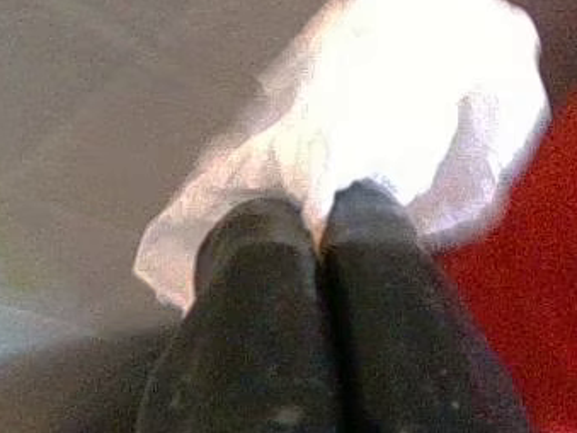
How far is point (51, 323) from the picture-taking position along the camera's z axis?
39.5cm

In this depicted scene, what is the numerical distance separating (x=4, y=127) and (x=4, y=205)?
0.168 feet

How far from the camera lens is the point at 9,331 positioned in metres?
0.40

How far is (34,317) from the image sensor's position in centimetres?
38.6

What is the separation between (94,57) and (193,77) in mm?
34

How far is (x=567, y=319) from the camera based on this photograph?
0.798 feet

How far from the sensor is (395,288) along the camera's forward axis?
6.3 cm

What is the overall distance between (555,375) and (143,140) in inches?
7.30

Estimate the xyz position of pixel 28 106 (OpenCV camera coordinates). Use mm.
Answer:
(-92, -39, 249)

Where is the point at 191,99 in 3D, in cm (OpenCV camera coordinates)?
(-3.6, -4.2, 25.8)

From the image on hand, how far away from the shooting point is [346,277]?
67 millimetres

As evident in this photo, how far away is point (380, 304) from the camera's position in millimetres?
62

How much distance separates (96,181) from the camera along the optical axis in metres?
0.29

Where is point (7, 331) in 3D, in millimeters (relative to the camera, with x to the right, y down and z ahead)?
(-164, 67, 397)

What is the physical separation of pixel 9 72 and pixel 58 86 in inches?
0.64

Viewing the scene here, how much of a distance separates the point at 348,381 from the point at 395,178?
4.4 cm

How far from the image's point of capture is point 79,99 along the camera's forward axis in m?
0.25
